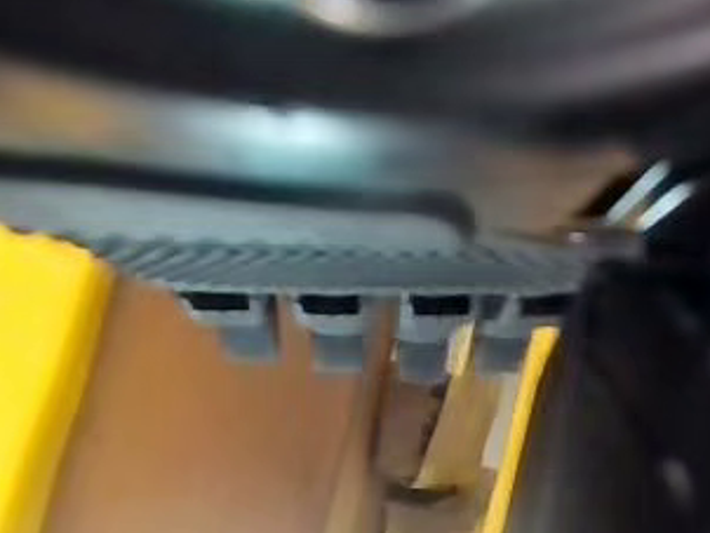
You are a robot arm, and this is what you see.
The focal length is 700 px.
> Report the depth value at the spot at (370, 433). Give it in cm.
48.6 centimeters
> How much depth separates the spot at (572, 280) from the spot at (318, 325)? Give it in cm.
5.2 centimeters
> Need to know how much deeper the spot at (104, 341) is than the spot at (511, 106). Give it in cm.
57.4 centimeters
> Measure the spot at (163, 102) to the spot at (572, 280), straight line. Give it in cm.
4.8 centimeters
> Where along the depth axis is the spot at (163, 102), counting from the camera? Give it in cm.
5.3 centimeters
